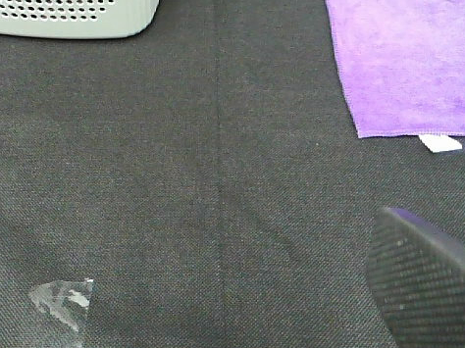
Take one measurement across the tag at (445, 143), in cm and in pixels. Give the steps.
Actual size ≈ 2.8 cm
Edges: (424, 143), (460, 143)
Size in the image = 460 - 424 = 36 px
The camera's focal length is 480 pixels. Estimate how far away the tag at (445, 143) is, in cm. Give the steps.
Distance = focal length · actual size / size in the image = 480 · 2.8 / 36 = 37.3 cm
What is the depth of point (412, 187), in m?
0.357
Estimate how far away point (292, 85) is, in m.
0.421
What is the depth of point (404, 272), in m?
0.106
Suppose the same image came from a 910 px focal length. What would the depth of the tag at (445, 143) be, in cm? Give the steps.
Distance = focal length · actual size / size in the image = 910 · 2.8 / 36 = 70.8 cm
